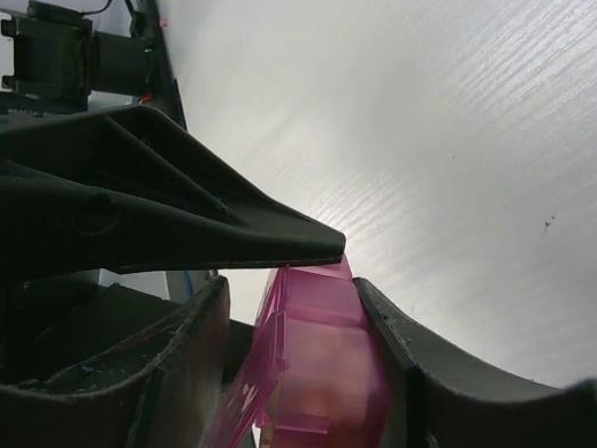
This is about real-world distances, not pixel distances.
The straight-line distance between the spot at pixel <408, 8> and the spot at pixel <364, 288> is 13.8 centimeters.
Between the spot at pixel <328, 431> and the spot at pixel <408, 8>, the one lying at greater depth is the spot at pixel <408, 8>.
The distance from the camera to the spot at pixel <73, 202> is 8.5 centimeters.
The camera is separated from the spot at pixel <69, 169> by 11.2 centimeters.
